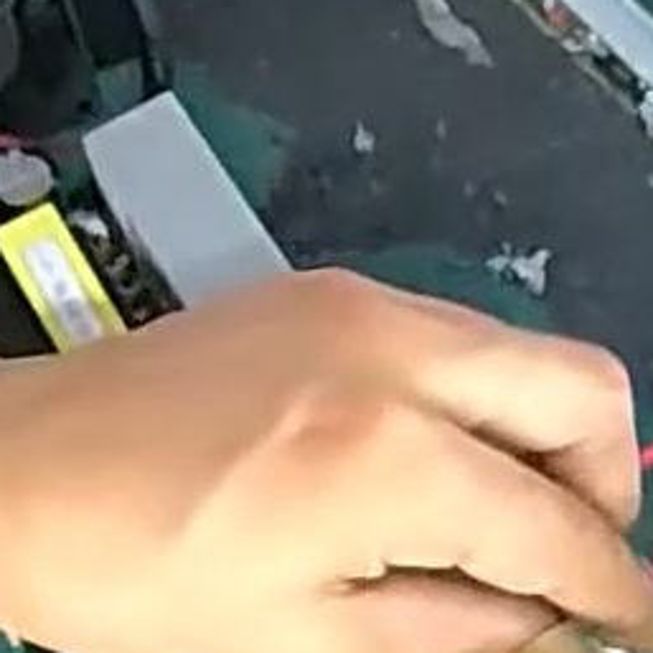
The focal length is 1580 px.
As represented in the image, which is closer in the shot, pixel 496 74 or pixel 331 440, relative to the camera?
pixel 331 440

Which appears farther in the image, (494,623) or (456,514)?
(494,623)

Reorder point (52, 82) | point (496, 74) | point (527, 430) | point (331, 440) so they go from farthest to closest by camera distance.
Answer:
point (496, 74)
point (52, 82)
point (527, 430)
point (331, 440)

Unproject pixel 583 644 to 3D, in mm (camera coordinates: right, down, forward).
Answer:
(49, 61, 304)

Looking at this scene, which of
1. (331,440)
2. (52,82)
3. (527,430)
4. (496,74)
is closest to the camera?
(331,440)

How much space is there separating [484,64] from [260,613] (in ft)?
0.685

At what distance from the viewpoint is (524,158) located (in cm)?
41.6

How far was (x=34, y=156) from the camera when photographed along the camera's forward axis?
37.4 cm

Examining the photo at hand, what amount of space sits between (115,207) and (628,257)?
13.1cm

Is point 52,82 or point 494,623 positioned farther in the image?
point 52,82

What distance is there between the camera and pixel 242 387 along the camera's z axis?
0.276 m

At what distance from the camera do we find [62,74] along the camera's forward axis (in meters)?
0.376

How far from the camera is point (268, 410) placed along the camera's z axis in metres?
0.269

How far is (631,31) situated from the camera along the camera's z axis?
1.459 ft

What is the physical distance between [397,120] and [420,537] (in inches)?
7.06

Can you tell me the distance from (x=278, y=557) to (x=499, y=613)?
0.053 metres

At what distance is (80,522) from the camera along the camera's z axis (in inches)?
10.69

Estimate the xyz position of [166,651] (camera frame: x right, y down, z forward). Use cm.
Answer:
(-2.8, 5.7, 27.8)

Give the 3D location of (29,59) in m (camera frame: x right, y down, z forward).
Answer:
(-0.070, -0.063, 0.370)

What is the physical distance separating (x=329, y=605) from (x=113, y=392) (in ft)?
0.178

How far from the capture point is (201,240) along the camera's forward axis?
359 mm

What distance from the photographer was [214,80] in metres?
0.436

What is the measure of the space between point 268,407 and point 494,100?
0.595 feet
